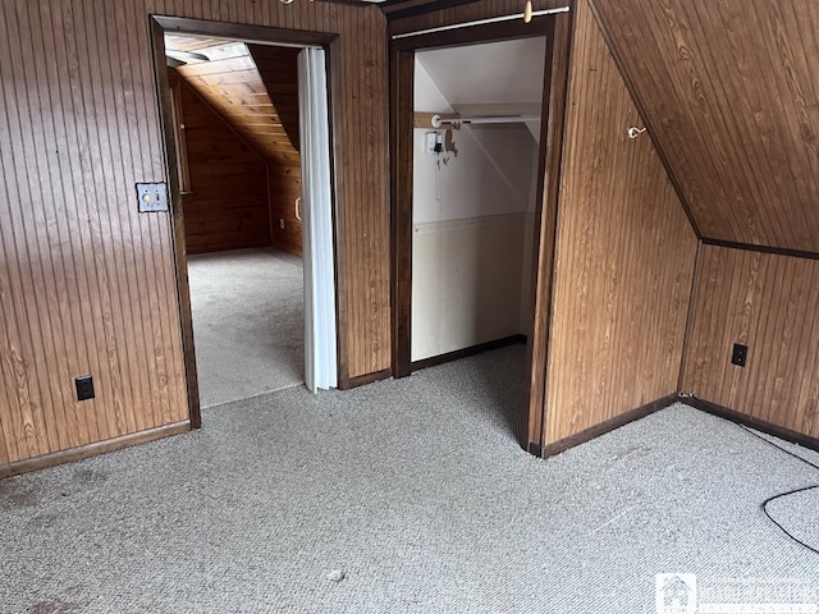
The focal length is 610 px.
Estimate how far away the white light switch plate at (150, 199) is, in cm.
250.8
